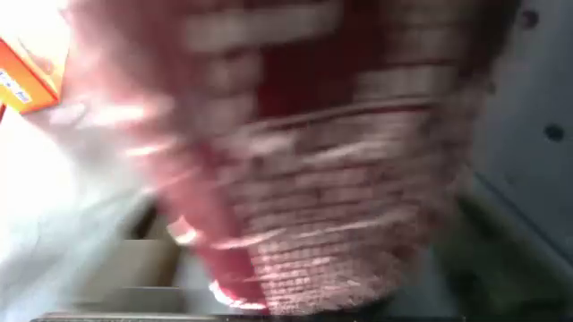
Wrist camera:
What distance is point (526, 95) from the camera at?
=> 101 millimetres
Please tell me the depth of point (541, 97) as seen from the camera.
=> 97 millimetres
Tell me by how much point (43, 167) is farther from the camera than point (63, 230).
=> 43 millimetres
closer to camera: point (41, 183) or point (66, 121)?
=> point (41, 183)
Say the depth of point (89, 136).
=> 279 millimetres
